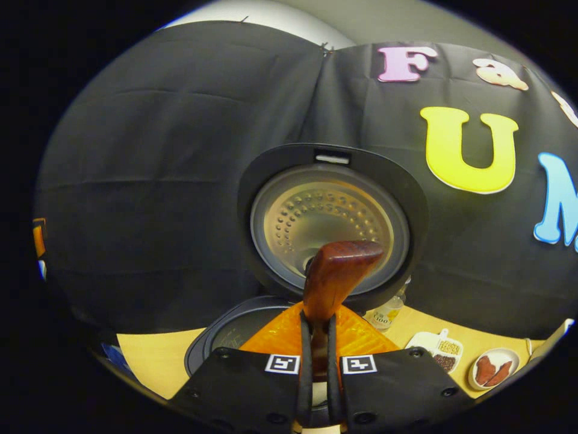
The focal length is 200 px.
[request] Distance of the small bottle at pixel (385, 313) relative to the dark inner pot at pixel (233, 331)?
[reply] 35.6 centimetres.
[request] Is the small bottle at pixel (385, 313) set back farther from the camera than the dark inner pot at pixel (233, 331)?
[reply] Yes.
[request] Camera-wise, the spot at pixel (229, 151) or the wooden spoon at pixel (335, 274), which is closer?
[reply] The wooden spoon at pixel (335, 274).
